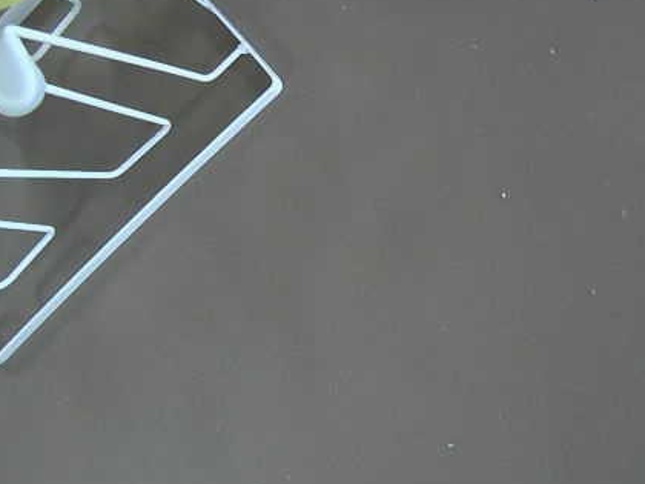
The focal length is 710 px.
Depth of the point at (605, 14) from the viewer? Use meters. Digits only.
0.343
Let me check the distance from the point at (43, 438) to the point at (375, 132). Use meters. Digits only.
0.250
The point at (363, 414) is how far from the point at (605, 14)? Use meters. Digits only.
0.241
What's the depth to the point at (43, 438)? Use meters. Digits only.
0.418
